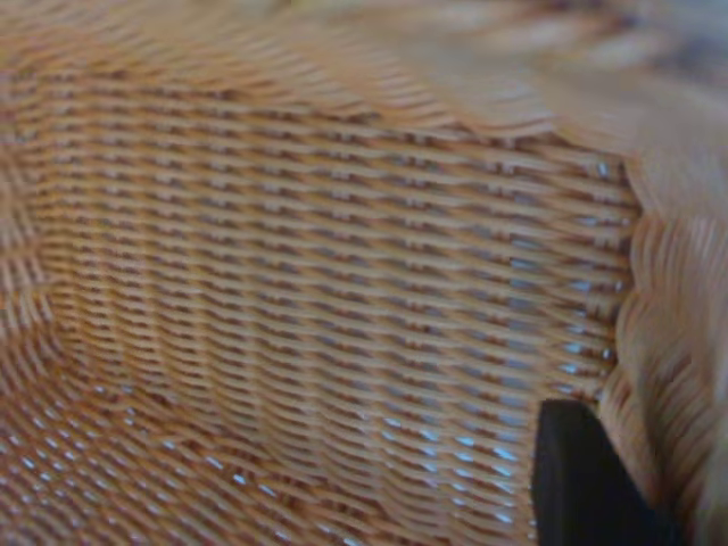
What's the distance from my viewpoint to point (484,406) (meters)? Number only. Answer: 0.180
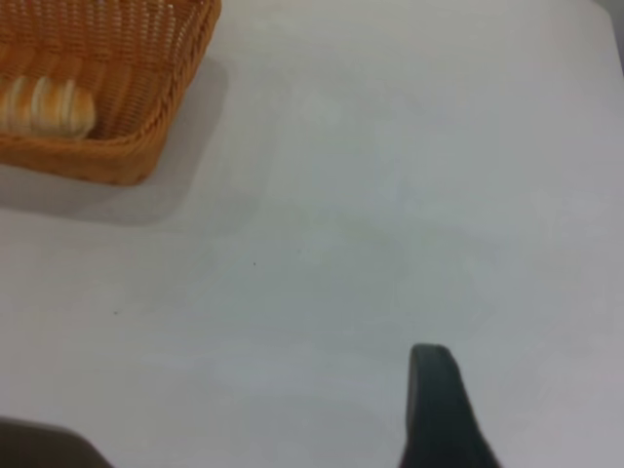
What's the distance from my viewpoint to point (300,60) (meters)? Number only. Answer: 0.594
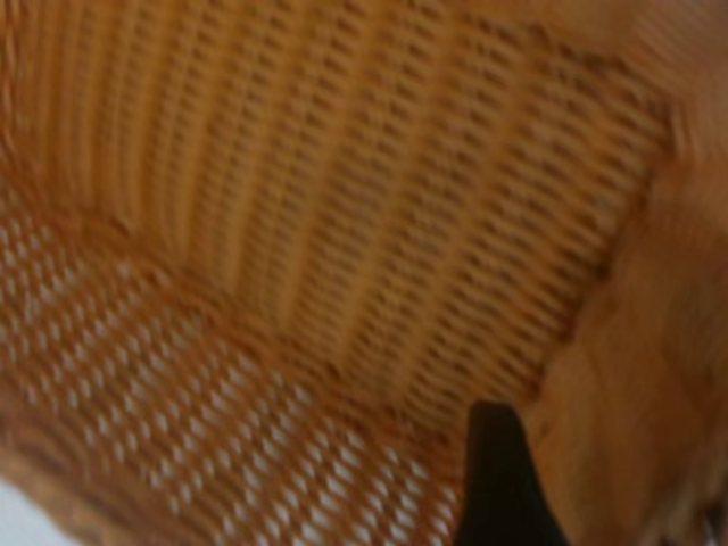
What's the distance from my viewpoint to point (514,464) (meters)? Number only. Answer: 0.101
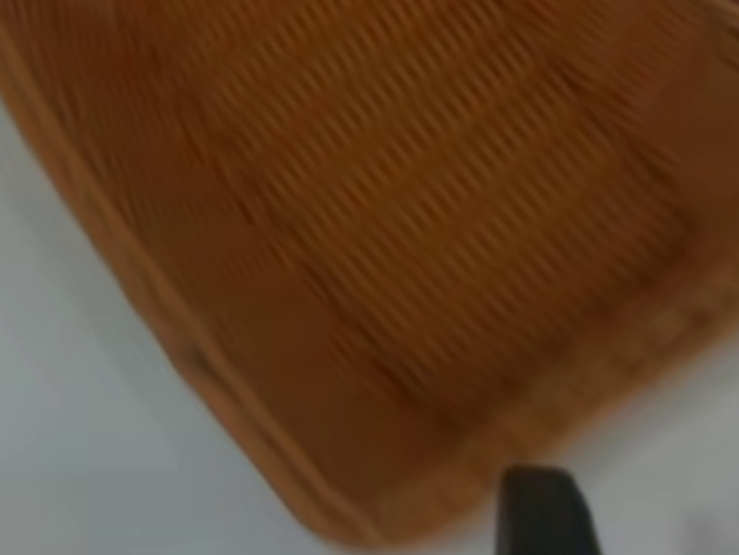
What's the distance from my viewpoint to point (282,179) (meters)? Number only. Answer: 0.441
